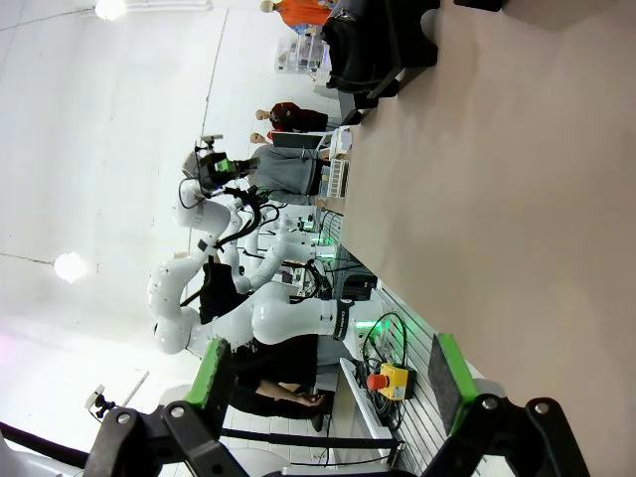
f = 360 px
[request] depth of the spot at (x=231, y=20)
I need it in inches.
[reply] Approximately 169.7 inches.
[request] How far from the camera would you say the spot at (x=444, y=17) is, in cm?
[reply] Approximately 47.5 centimetres.
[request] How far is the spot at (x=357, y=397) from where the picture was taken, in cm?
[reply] Approximately 103.6 centimetres.
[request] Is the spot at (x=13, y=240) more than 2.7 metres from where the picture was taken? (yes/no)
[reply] Yes.
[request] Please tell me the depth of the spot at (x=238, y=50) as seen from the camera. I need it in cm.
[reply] Approximately 445.0 centimetres.
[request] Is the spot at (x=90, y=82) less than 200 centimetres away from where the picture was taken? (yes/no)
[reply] No.
